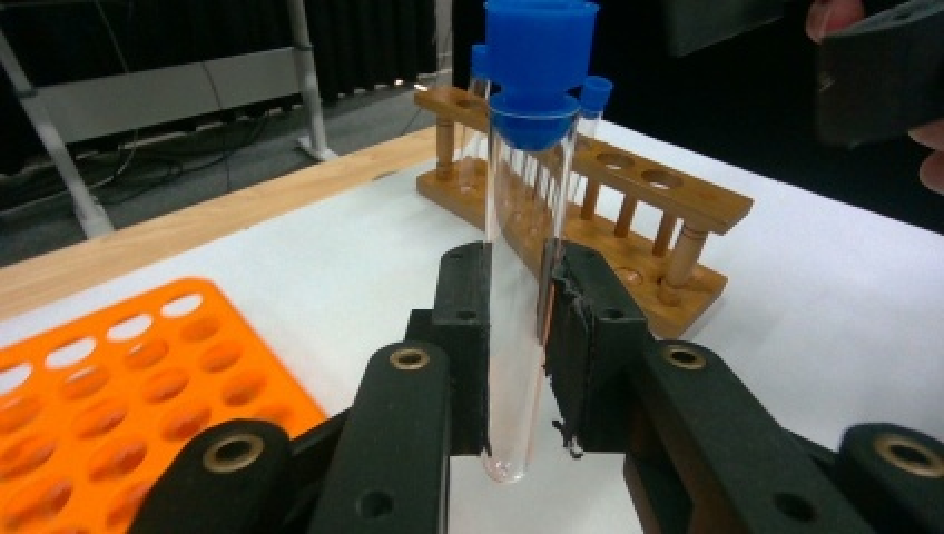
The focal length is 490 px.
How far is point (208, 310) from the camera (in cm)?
22.7
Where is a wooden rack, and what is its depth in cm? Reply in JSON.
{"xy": [673, 285], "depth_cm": 28.7}
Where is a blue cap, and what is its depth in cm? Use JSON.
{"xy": [539, 30], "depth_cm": 5.5}
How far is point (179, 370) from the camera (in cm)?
19.8
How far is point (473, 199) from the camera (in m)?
0.381
